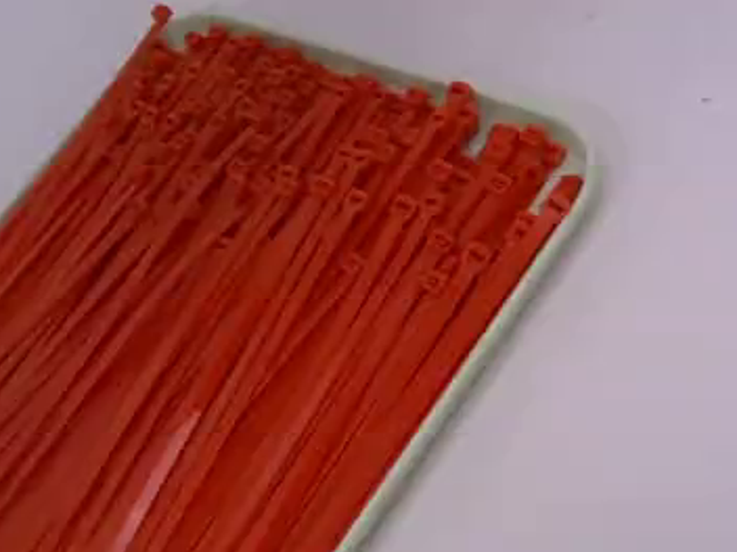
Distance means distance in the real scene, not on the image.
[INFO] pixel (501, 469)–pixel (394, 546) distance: 4.4cm
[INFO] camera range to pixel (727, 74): 31.9cm
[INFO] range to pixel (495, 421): 27.7cm
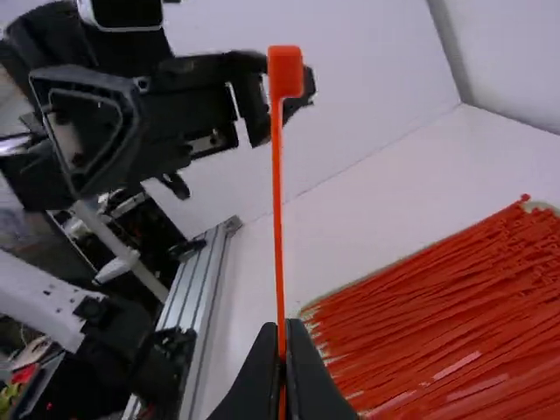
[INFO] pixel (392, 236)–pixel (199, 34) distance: 56.5cm
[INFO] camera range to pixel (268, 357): 7.1cm
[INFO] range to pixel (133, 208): 180.5cm
